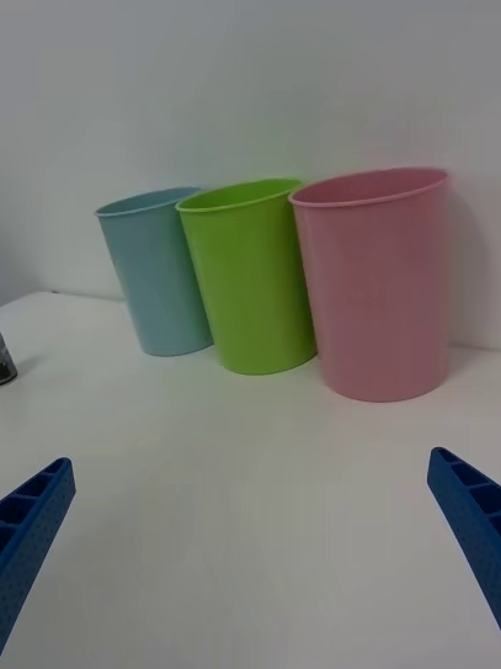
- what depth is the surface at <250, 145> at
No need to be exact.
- 62 centimetres
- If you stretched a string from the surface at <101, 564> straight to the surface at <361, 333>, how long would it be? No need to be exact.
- 32 centimetres
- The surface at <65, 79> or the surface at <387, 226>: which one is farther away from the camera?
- the surface at <65, 79>
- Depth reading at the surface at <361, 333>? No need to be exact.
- 49 centimetres
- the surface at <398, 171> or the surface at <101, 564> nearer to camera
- the surface at <101, 564>
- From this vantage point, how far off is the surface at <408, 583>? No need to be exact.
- 34 centimetres
